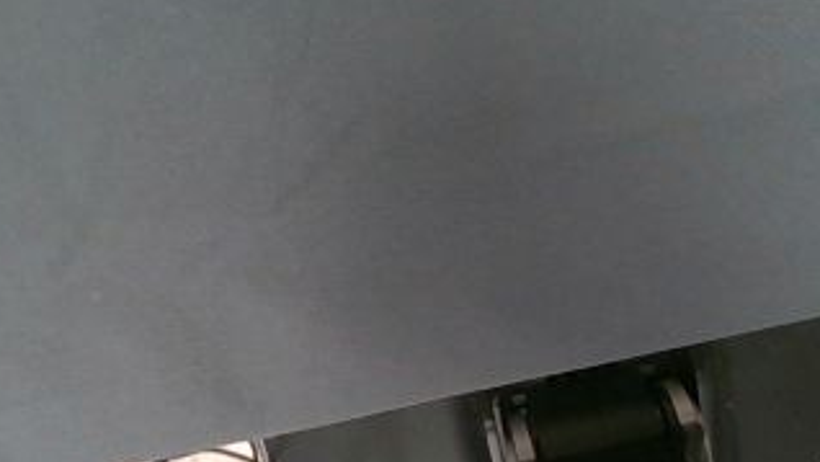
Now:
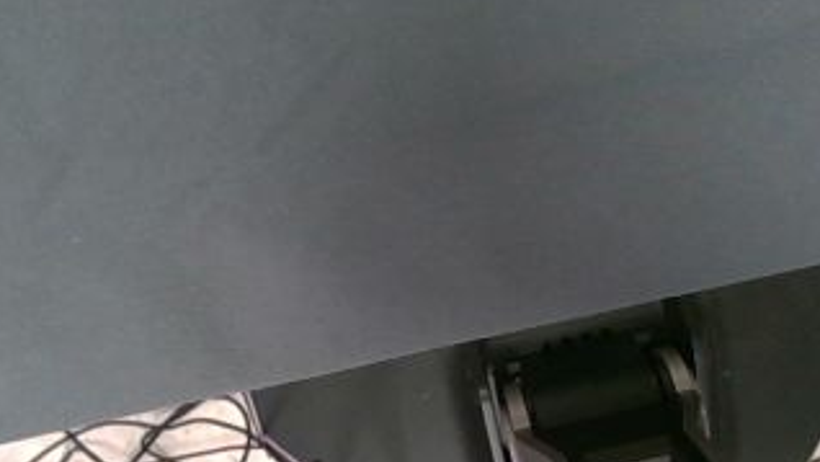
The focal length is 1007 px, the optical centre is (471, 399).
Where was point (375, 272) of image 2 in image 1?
[382, 327]
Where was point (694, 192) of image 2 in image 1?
[691, 250]
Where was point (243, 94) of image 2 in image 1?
[257, 159]
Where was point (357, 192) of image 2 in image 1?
[365, 251]
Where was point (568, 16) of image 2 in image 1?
[568, 86]
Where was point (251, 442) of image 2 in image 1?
out of view
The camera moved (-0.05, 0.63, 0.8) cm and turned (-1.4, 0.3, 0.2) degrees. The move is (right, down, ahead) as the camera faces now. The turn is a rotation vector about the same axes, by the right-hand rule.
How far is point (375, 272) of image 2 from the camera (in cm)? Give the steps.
Same point in image 1: (382, 327)
Lens distortion: small
Without the rotation = (382, 327) rotated by (1.4, -0.3, -0.2) degrees = (376, 303)
Disparity in y = 303 - 272 = 31 px
Pixels from centre = 303 - 399 = -96 px
Depth = (focal length × move down - pixels from centre × move ahead) / disparity = (1007 × 0.63 - (-96) × 0.8) / 31 = (634.41 - (-76.8)) / 31 = 711.21 / 31 = 22.9 cm
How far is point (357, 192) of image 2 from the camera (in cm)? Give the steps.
Same point in image 1: (365, 251)
Lens distortion: small
Without the rotation = (365, 251) rotated by (1.4, -0.3, -0.2) degrees = (359, 226)
Disparity in y = 226 - 192 = 34 px
Pixels from centre = 226 - 399 = -173 px
Depth = (focal length × move down - pixels from centre × move ahead) / disparity = (1007 × 0.63 - (-173) × 0.8) / 34 = (634.41 - (-138.4)) / 34 = 772.81 / 34 = 22.7 cm
